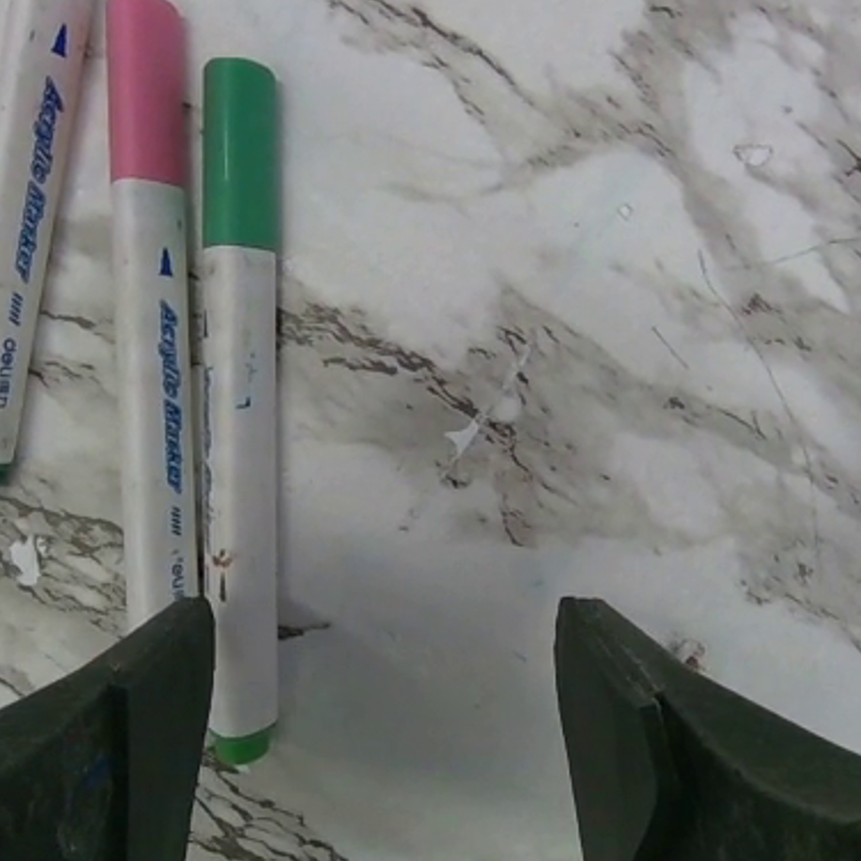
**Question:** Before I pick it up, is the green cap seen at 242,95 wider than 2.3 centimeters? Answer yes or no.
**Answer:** no

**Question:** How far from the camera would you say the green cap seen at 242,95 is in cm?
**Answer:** 15.0

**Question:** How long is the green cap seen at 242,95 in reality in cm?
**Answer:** 3.0

